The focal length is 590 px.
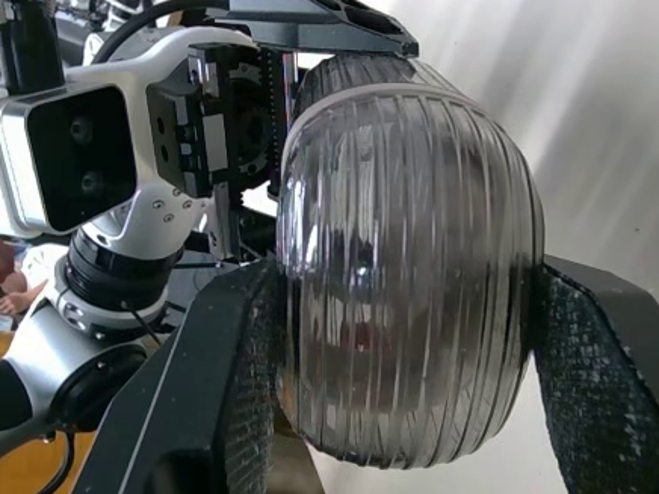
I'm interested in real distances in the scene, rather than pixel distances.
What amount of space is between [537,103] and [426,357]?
135mm

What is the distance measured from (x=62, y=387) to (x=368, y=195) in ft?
0.966

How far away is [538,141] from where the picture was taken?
19.0 centimetres

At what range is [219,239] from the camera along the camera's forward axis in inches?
8.12

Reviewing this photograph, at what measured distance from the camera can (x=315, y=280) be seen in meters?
0.088

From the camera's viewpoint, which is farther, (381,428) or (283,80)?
(283,80)

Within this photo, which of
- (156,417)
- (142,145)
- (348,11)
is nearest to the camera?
(156,417)

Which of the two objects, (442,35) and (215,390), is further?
(442,35)

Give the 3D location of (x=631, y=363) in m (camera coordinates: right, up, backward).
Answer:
(0.033, -0.013, -0.064)

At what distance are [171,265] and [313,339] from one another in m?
0.250

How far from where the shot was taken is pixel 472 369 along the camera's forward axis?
9.1 cm

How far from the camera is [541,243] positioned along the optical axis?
0.303ft

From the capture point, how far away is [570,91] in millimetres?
180

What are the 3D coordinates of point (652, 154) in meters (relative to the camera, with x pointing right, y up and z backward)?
(0.083, 0.024, -0.148)

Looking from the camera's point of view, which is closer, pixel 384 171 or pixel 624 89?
pixel 384 171

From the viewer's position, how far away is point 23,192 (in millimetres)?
168

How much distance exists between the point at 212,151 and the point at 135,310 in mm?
173

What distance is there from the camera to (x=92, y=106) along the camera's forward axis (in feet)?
0.574

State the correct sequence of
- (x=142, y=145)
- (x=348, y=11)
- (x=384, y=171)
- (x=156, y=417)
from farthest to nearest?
(x=142, y=145), (x=348, y=11), (x=384, y=171), (x=156, y=417)

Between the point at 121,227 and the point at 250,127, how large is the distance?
0.409 feet

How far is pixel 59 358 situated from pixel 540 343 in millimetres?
305

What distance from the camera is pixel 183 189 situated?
0.201 meters

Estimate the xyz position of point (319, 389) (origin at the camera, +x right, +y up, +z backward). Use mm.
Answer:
(-1, -22, -93)
